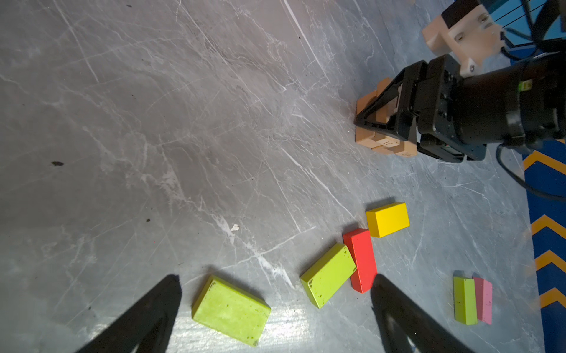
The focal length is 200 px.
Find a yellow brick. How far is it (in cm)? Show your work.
Pixel: (388, 218)
Edges: (384, 206), (392, 232)
Span in the image = √((392 - 384)² + (232 - 206)²) = 27 px
Physical span ≈ 3.3 cm
Distance from the camera = focal length · physical span / span in the image = 200 · 3.3 / 27 = 24.4 cm
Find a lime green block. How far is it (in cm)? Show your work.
Pixel: (228, 310)
Edges: (199, 295), (263, 327)
Span in the image = √((263 - 199)² + (327 - 295)²) = 72 px
Physical span ≈ 6.2 cm
Distance from the camera = focal length · physical span / span in the image = 200 · 6.2 / 72 = 17.2 cm
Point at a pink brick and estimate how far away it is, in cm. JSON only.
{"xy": [484, 287], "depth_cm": 32.4}
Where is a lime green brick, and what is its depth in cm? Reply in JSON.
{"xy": [464, 284], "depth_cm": 30.4}
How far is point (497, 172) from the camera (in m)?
0.430
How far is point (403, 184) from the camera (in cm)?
29.6
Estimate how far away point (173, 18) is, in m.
0.187
